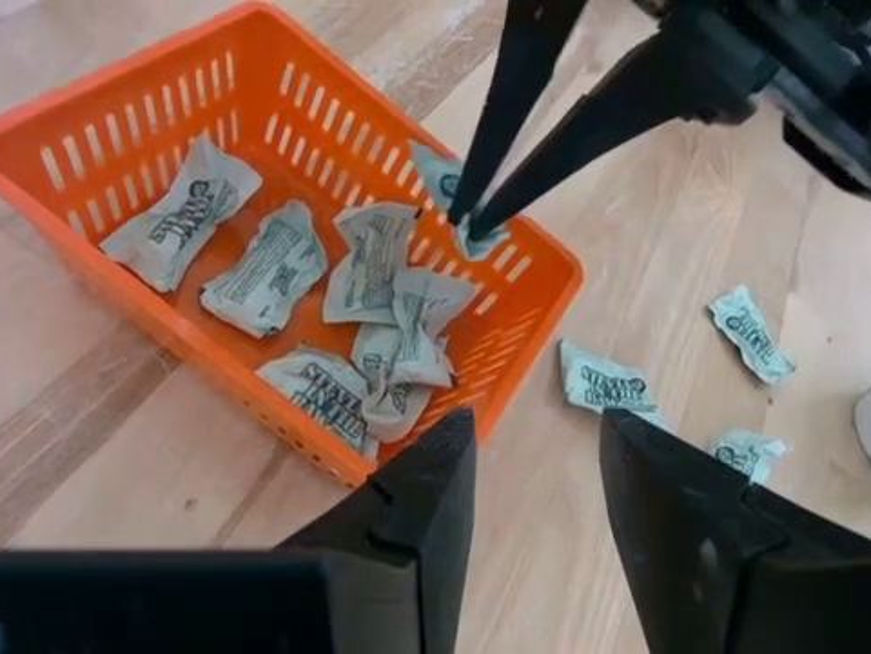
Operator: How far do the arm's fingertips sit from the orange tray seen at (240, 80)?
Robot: ~18.2cm
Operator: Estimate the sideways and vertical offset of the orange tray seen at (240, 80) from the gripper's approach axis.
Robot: 9.8cm to the left and 6.7cm up
